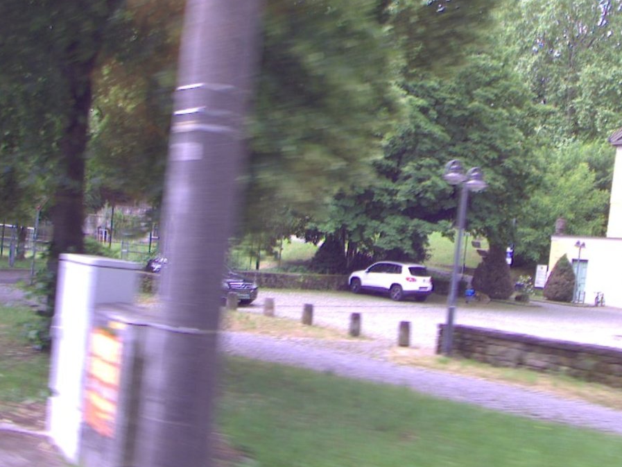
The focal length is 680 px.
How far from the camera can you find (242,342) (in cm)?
1341

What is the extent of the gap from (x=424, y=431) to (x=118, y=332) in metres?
3.53

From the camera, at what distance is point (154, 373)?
141 inches

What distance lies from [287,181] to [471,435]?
9.62ft

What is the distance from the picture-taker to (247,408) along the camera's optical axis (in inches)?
258

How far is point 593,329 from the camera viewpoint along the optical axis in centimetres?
2472

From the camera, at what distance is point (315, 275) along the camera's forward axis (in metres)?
32.5

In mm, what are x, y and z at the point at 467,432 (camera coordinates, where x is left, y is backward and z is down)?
(-1454, -6120, 1772)

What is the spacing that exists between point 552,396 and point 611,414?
1.17 m

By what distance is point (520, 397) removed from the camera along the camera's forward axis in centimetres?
981

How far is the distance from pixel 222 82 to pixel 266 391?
468 cm

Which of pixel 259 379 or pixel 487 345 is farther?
pixel 487 345

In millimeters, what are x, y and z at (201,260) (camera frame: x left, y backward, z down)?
(524, -3366, 132)

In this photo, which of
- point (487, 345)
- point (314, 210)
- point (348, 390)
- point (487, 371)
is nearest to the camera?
point (314, 210)

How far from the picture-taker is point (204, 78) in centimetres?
344

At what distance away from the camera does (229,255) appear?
343cm

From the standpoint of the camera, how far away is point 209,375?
3.33 meters

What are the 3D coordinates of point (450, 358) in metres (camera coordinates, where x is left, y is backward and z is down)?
(-2.73, -12.98, 2.34)

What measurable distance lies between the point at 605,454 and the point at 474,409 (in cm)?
214

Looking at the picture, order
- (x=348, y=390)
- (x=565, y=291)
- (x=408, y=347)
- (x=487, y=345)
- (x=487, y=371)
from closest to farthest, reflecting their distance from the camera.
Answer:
(x=348, y=390)
(x=487, y=371)
(x=487, y=345)
(x=408, y=347)
(x=565, y=291)

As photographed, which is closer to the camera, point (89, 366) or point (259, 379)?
point (89, 366)

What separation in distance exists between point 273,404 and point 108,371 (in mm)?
2780

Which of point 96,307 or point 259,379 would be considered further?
point 259,379
